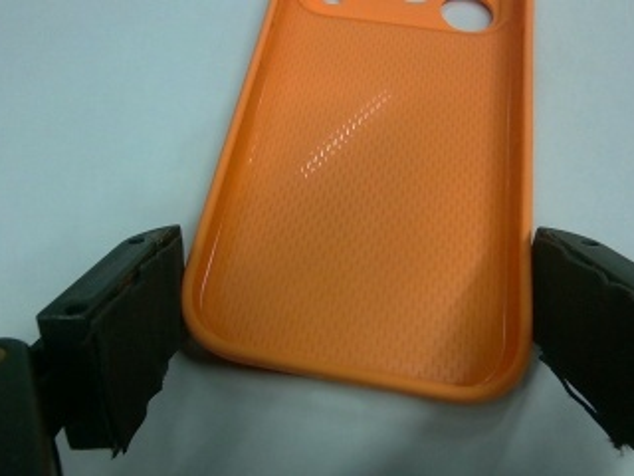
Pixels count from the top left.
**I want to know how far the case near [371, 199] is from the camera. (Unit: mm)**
About 101 mm.

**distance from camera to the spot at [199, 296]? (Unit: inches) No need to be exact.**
Maybe 4 in.

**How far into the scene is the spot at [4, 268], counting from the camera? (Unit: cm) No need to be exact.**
That's 11 cm.

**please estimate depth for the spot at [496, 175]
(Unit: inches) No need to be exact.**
I'd say 4 in.

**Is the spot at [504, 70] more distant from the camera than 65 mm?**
yes

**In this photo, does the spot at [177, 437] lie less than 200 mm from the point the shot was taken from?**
yes

